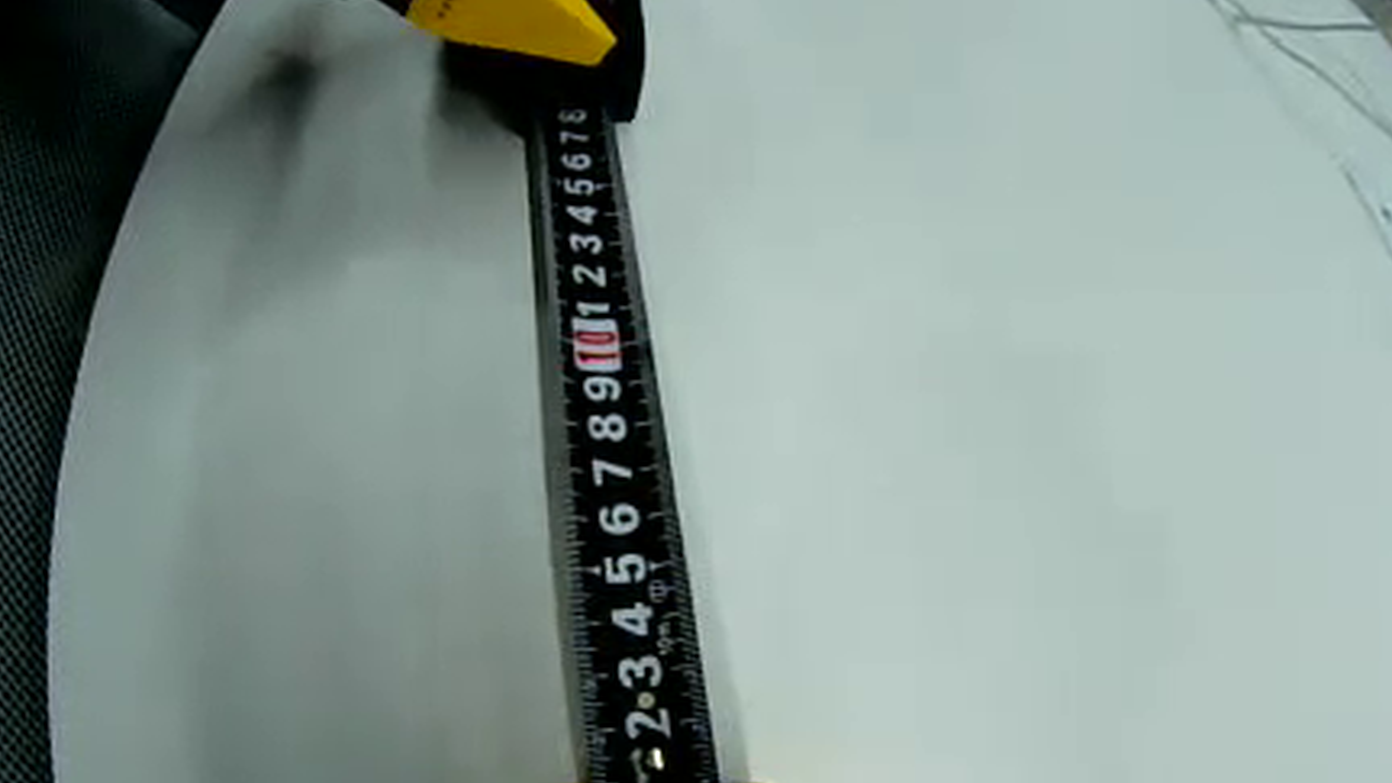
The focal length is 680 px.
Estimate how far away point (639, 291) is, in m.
0.14
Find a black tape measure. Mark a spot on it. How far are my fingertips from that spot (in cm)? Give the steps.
Where the fingertips would meet: pixel (683, 760), depth ≈ 12.5 cm
Black tape measure: pixel (633, 646), depth ≈ 11.3 cm
Forward = object depth − fingertip depth = 11.3 − 12.5 = -1.2 cm
Right of the fingertips ≈ -0.9 cm
Down from the fingertips ≈ -2.8 cm
Distance = √(forward² + right² + down²) = √((-1.2)² + (-0.9)² + (-2.8)²) = 3.2 cm
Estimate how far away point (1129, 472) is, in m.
0.14
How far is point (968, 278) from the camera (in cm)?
16.0
